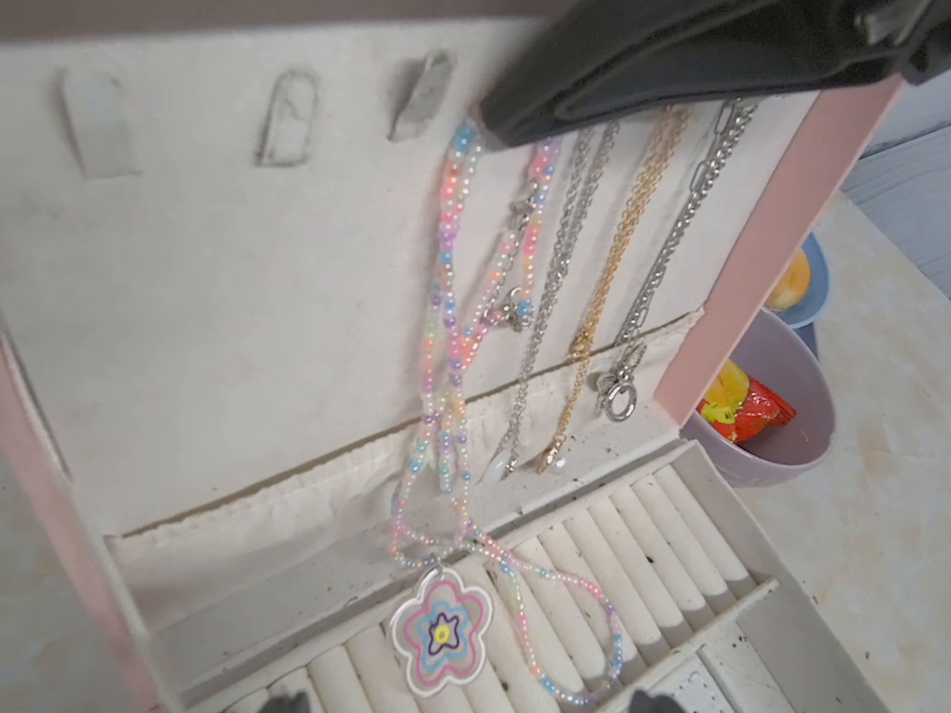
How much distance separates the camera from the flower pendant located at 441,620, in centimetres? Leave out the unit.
19.8
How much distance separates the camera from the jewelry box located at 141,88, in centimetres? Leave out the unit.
8.1
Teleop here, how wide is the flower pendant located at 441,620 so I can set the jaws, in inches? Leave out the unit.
1.3
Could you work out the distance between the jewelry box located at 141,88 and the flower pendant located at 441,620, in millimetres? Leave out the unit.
167
